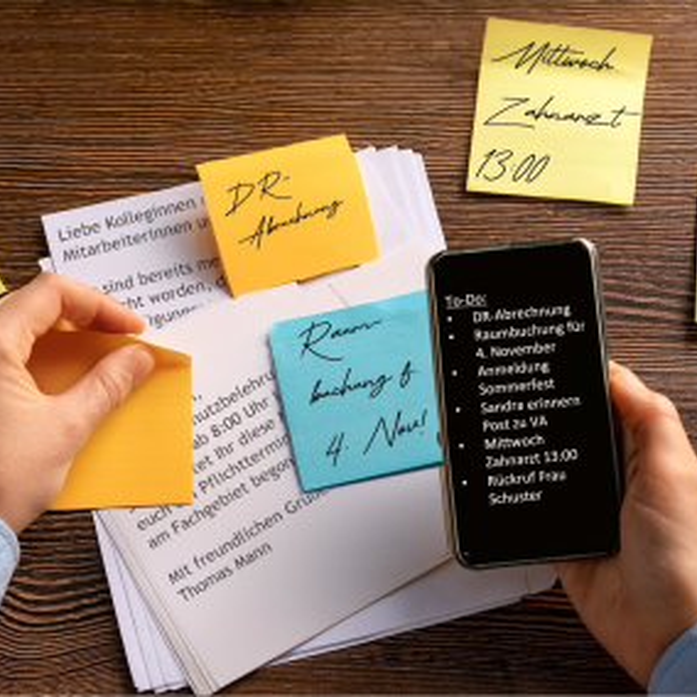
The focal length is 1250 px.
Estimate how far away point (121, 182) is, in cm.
59.3
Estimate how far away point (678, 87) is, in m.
0.59
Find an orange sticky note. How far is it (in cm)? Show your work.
Position in the image: (288, 214)
Opposite edges: (214, 224), (366, 202)
Size in pixels = sqrt((366 - 214)^2 + (224 - 202)^2) = 154 px
True size ≈ 7.2 cm
Distance from the camera = focal length * true size / size in pixels = 1250 * 7.2 / 154 = 58.4 cm
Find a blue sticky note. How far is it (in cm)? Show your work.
Position in the image: (359, 391)
Opposite edges: (349, 482), (364, 305)
Size in pixels = sqrt((364 - 349)^2 + (482 - 305)^2) = 178 px
True size ≈ 8.0 cm
Distance from the camera = focal length * true size / size in pixels = 1250 * 8.0 / 178 = 56.2 cm
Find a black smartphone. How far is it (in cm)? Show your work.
Position in the image: (523, 403)
Opposite edges: (511, 246), (538, 560)
Size in pixels = sqrt((538 - 511)^2 + (560 - 246)^2) = 315 px
True size ≈ 12.5 cm
Distance from the camera = focal length * true size / size in pixels = 1250 * 12.5 / 315 = 49.6 cm
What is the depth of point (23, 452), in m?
0.52
